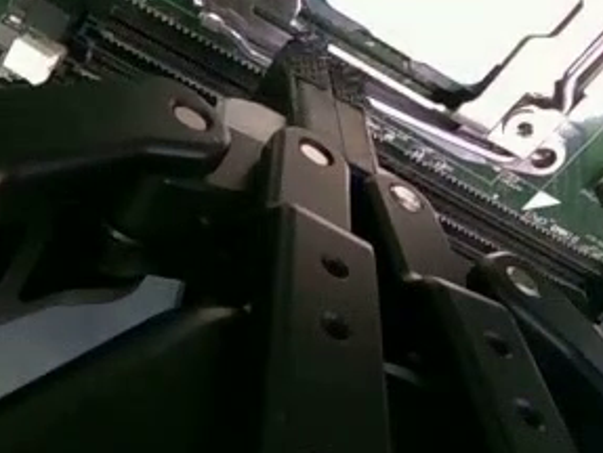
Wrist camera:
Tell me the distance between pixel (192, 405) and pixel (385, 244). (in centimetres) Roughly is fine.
around 4cm
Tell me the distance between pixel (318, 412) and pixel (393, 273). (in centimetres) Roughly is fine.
around 4cm
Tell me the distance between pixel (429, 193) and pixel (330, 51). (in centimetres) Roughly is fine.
around 4cm
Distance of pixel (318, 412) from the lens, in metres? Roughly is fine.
around 0.07m
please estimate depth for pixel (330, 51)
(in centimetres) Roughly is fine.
around 16cm
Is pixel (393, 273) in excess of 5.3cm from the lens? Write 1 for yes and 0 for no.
1
